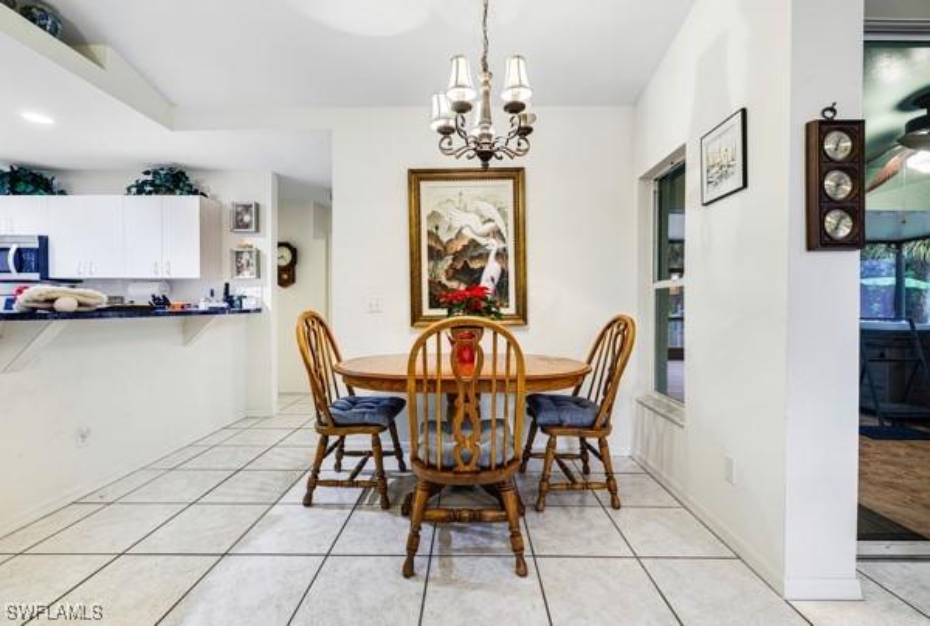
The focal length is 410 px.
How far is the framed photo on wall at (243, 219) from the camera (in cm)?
376.4
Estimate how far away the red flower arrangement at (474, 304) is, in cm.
209.4
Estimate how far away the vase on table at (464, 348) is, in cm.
183.9
